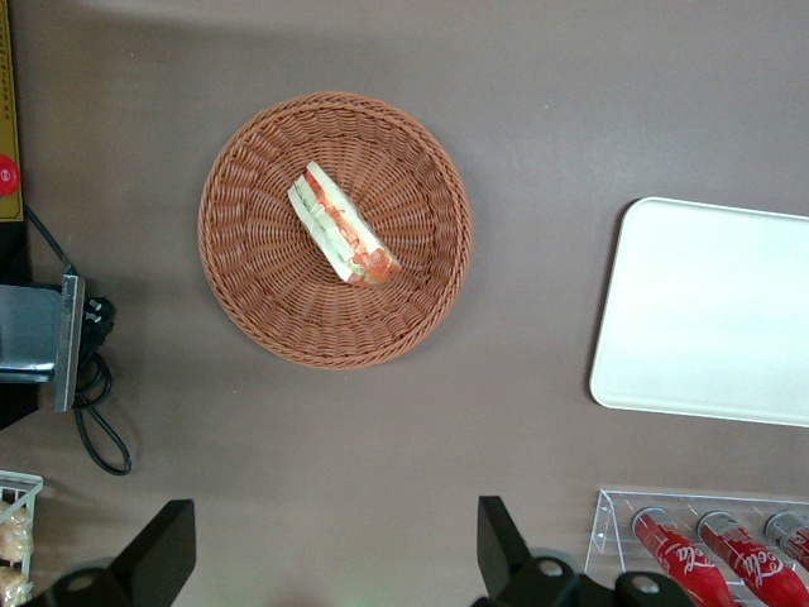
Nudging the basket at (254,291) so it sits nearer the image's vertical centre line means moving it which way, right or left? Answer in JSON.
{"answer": "right"}
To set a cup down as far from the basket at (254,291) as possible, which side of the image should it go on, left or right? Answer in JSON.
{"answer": "right"}
